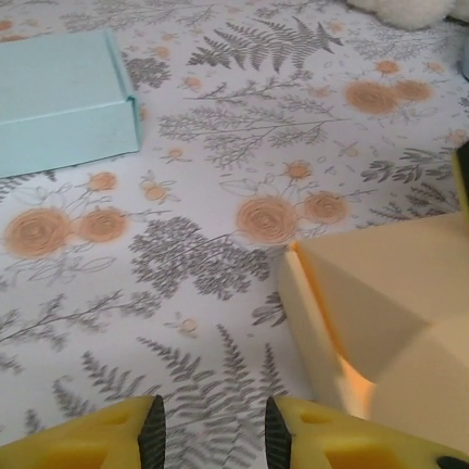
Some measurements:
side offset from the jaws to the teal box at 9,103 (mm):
133 left
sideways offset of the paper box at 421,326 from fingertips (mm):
63 right
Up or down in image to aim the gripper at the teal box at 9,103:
up
